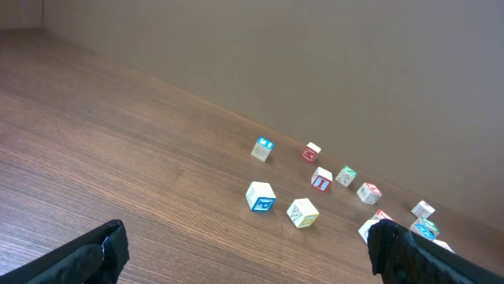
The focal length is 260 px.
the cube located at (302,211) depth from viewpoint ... 14.5 inches
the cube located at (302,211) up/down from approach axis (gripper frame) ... Down 7.0 inches
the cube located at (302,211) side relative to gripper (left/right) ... Right
